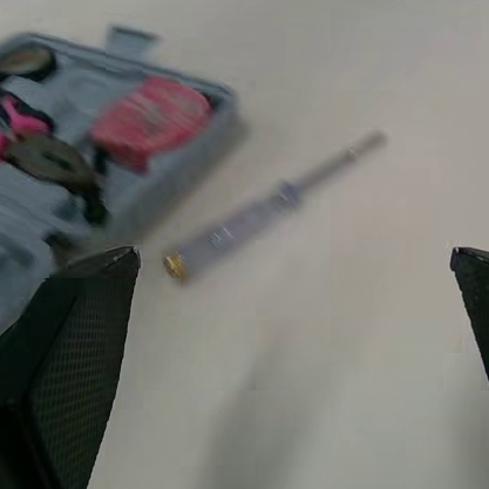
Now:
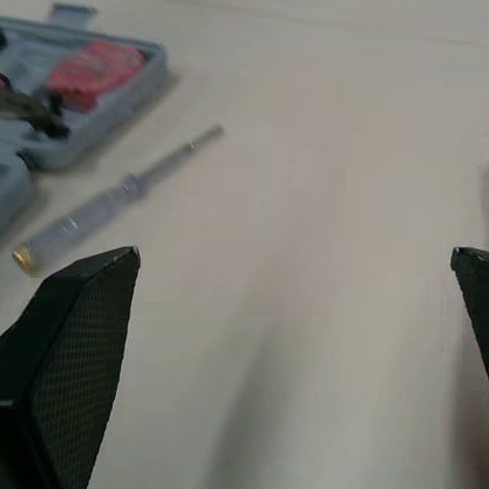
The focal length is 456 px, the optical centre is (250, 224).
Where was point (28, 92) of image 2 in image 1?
[71, 141]
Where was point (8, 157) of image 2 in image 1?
[34, 242]
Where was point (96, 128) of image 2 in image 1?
[145, 203]
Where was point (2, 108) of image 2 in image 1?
[39, 165]
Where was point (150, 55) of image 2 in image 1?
[218, 103]
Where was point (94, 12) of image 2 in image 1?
[156, 39]
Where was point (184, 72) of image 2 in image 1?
[255, 125]
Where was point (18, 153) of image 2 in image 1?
[46, 236]
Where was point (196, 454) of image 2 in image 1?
out of view
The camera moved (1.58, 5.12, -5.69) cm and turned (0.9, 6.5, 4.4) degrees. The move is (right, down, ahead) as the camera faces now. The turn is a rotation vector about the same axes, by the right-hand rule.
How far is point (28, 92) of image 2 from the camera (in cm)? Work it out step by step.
Match in image 1: (71, 141)
Lens distortion: small
Without the rotation = (71, 141) rotated by (-0.9, -6.5, -4.4) degrees = (3, 161)
Disparity in y = 161 − 92 = 69 px
Pixels from centre = 161 − 224 = -63 px
Depth = (focal length × move down − pixels from centre × move ahead) ÷ disparity = (456 × 5.12 − (-63) × (-5.69)) ÷ 69 = (2334.72 − 358.47) ÷ 69 = 1976.25 ÷ 69 = 28.6 cm
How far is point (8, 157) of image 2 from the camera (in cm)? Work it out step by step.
Match in image 1: (34, 242)
Lens distortion: small
Without the rotation = (34, 242) rotated by (-0.9, -6.5, -4.4) degrees = (-31, 270)
Disparity in y = 270 − 157 = 113 px
Pixels from centre = 270 − 224 = 46 px
Depth = (focal length × move down − pixels from centre × move ahead) ÷ disparity = (456 × 5.12 − 46 × (-5.69)) ÷ 113 = (2334.72 − (-261.74)) ÷ 113 = 2596.46 ÷ 113 = 23.0 cm
